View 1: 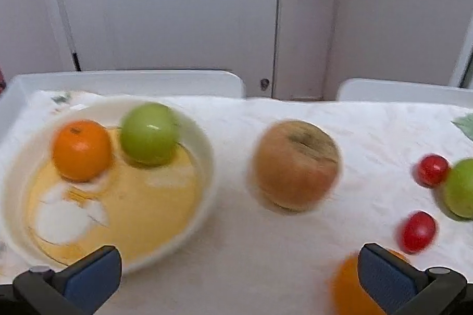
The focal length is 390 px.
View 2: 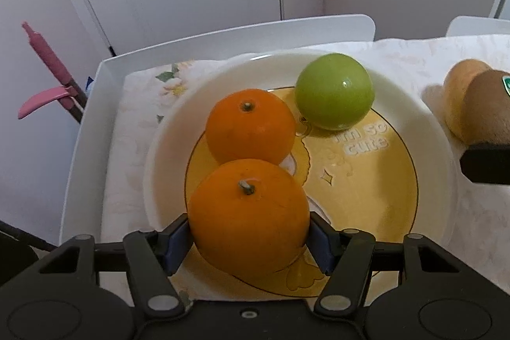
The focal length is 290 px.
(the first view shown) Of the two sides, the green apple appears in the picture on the left.
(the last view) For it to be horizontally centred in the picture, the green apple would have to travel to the left.
